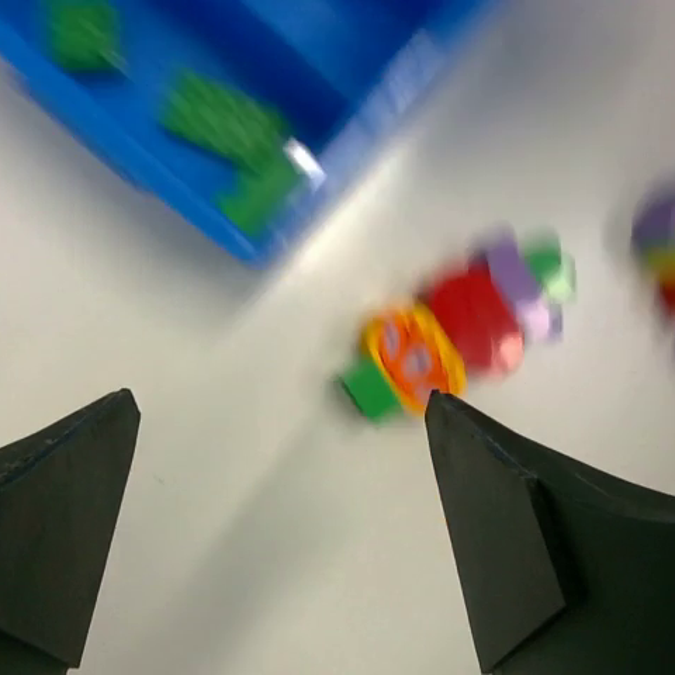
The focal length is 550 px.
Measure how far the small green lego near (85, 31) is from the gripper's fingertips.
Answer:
243 mm
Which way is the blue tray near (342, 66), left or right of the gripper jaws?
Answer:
Right
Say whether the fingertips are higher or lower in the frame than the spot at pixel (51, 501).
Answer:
Higher
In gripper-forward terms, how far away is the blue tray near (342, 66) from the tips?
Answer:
228 mm
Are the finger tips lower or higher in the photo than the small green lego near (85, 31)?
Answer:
Lower
